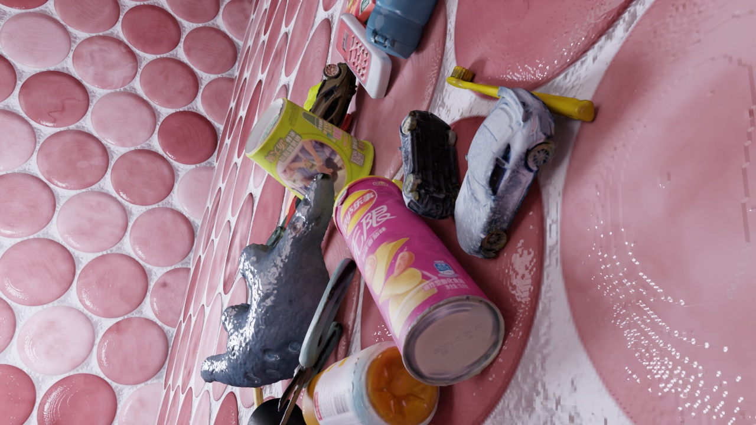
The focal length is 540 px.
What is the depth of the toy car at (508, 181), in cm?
36.6
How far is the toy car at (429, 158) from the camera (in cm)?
45.6
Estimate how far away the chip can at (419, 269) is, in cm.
42.6
